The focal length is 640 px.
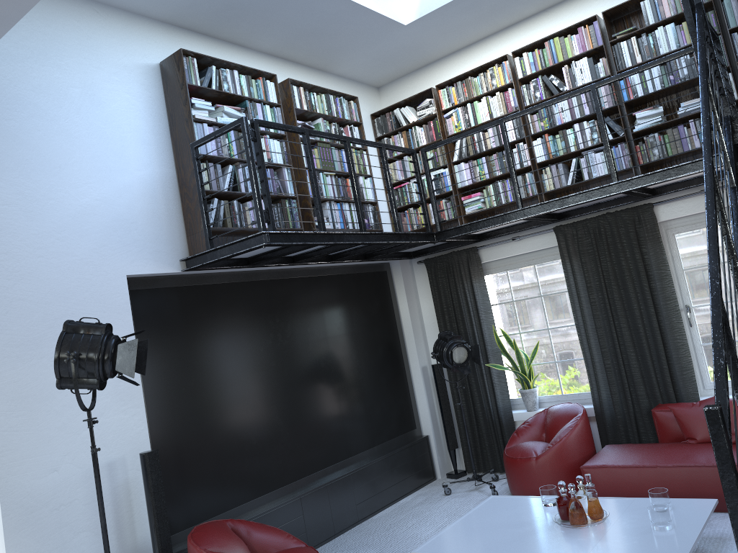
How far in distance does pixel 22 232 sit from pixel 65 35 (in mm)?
1520

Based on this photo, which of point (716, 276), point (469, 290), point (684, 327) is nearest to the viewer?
point (716, 276)

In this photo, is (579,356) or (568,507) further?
(579,356)

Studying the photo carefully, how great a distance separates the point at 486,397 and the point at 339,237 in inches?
110

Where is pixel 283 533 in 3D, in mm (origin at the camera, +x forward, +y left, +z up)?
(4354, 582, -1927)

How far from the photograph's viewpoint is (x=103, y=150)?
4.60 m

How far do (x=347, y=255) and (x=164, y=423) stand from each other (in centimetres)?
229

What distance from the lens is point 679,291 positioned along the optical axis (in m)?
5.80

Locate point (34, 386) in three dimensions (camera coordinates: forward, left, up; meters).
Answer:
(3.88, 2.04, -0.82)

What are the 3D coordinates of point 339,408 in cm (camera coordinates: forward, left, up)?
(610, 28, -151)

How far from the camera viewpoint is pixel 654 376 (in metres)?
5.70

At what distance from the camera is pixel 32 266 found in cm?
403

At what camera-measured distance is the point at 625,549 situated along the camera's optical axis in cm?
365

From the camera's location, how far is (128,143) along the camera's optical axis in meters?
4.77

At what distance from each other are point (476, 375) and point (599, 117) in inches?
119

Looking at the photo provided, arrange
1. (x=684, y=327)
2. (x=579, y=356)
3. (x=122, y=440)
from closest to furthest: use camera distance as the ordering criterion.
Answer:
1. (x=122, y=440)
2. (x=684, y=327)
3. (x=579, y=356)

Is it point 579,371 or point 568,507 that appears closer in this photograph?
point 568,507

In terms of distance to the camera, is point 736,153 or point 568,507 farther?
point 568,507

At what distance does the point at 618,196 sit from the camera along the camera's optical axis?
19.1ft

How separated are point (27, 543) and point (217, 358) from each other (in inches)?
71.8

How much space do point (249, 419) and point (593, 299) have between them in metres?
3.33

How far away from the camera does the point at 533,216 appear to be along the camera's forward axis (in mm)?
5523

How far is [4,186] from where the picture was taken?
4.00m
